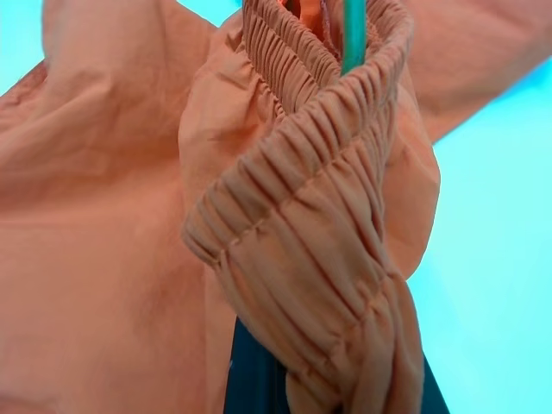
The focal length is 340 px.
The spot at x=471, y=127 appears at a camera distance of 215 mm.
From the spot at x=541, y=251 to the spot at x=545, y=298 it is 29 mm.
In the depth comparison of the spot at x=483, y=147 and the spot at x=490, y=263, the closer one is the spot at x=490, y=263.
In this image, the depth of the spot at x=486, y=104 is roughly 212 mm.
